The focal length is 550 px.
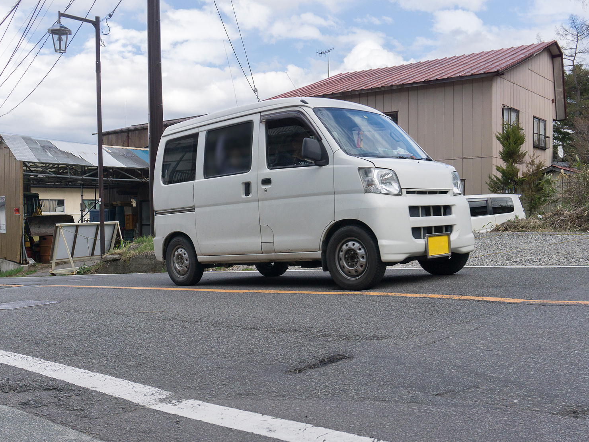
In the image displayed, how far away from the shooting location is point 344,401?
107 inches

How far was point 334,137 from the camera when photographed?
610 cm

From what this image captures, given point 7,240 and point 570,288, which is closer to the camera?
point 570,288

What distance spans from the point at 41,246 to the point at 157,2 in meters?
14.2

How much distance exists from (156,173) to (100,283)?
2.60m

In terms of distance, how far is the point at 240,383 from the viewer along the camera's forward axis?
3106 mm

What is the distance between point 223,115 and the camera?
7287 mm

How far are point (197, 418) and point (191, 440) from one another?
0.73 feet

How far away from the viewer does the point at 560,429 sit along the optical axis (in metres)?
2.30

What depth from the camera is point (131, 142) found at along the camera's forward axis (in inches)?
1269

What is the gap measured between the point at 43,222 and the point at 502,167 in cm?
1891

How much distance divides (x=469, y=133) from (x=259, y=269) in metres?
13.5

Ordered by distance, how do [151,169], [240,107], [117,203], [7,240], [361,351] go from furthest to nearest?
[117,203] > [7,240] > [151,169] > [240,107] > [361,351]

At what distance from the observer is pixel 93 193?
38.0 m

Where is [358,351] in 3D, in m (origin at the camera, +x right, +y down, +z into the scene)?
(0.41, 0.84, 3.57)

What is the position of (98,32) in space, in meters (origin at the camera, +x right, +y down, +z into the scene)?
(-6.75, -6.52, 18.89)

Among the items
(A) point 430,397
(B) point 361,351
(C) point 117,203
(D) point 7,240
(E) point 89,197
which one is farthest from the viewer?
(E) point 89,197

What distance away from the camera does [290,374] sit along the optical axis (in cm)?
321

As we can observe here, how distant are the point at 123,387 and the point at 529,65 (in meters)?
23.3

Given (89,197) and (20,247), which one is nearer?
(20,247)

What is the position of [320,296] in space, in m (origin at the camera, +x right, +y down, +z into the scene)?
(0.28, 0.79, 5.79)

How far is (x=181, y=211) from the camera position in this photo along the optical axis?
25.6 ft
